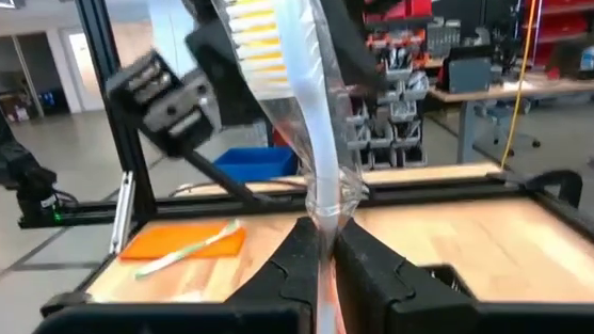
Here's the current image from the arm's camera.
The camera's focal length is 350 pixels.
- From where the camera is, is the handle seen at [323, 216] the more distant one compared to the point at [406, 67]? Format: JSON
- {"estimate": false}
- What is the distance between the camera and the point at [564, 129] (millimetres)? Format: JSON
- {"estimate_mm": 3535}
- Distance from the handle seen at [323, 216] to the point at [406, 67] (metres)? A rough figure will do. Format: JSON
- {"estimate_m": 2.18}
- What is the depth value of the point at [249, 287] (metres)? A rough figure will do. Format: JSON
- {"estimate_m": 0.06}
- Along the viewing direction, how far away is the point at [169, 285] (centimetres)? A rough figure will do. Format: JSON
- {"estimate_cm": 48}
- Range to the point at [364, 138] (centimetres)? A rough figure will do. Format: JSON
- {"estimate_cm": 223}
